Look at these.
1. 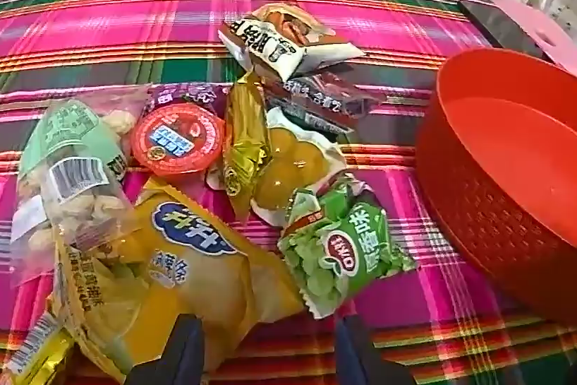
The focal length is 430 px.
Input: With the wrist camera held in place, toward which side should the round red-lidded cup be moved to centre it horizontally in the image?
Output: right
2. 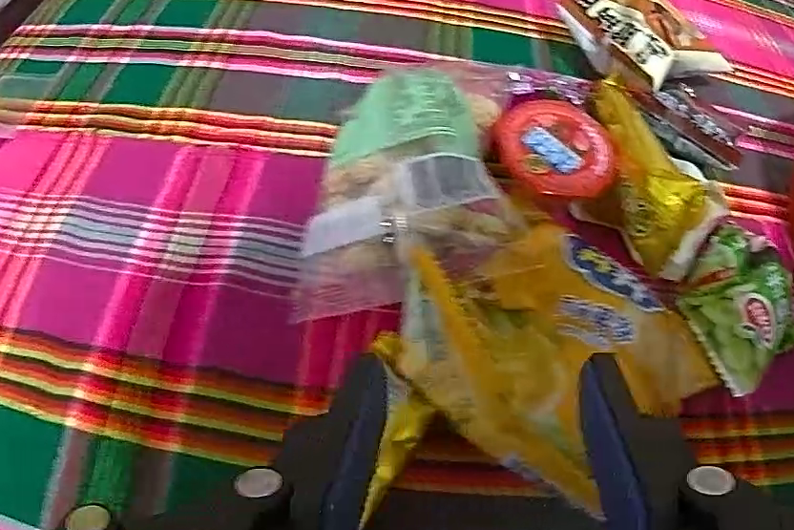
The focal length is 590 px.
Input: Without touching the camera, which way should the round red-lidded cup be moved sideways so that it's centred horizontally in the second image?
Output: left
